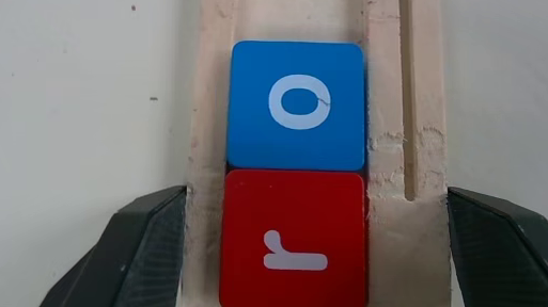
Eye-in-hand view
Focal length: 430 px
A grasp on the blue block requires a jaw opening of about three centimetres.
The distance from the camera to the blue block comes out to ten centimetres.
